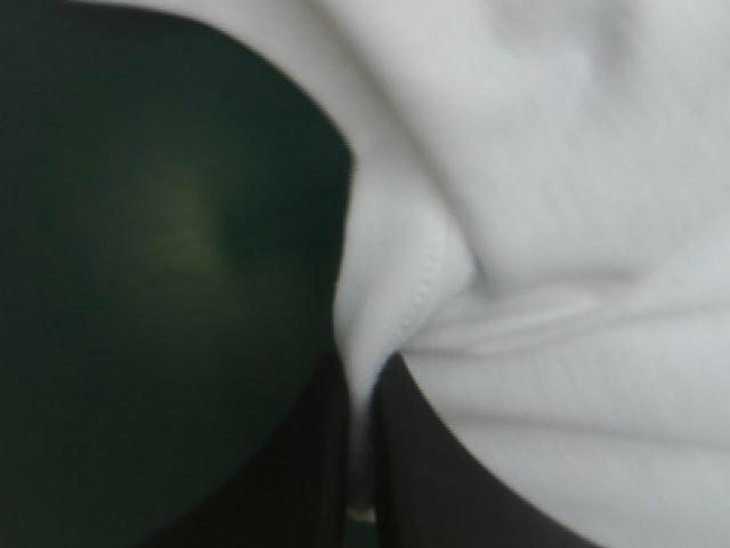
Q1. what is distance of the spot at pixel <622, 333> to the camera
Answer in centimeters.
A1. 13.0 cm

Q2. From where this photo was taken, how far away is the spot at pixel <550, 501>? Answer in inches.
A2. 5.6 in

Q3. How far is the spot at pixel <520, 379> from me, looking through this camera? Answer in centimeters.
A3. 13.3 cm

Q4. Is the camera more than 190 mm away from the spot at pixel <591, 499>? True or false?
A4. false

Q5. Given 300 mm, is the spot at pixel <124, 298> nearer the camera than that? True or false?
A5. true

